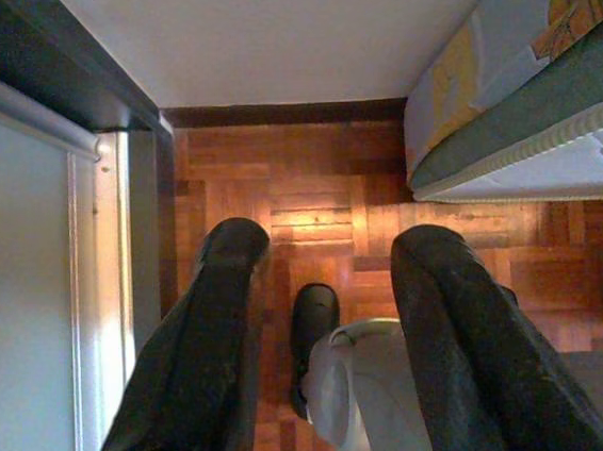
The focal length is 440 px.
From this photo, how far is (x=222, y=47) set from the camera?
419mm

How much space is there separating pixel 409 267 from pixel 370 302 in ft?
1.951

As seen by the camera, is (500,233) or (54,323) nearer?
(54,323)

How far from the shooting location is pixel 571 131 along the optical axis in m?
0.258

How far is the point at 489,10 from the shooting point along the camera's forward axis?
0.336 meters

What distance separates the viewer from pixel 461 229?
0.680 meters

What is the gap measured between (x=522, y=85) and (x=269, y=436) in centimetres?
59.6

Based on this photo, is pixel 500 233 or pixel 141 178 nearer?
pixel 141 178

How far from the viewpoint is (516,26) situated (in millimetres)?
297

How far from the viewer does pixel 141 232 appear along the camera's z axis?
1.856 feet

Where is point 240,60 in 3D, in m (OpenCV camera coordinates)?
(-0.065, -0.176, 0.450)

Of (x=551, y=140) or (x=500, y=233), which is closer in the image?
(x=551, y=140)

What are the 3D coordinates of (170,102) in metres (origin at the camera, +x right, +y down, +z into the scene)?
(-0.178, -0.168, 0.582)

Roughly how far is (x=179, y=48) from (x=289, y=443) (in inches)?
22.65

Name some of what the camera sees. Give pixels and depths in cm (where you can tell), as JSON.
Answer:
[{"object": "dark skirting board", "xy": [288, 113], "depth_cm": 64.8}, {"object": "pale panel", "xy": [21, 286]}]

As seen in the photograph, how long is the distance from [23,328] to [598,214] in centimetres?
80.2

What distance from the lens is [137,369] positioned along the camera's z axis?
6.1cm

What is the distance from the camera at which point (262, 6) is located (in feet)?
1.139
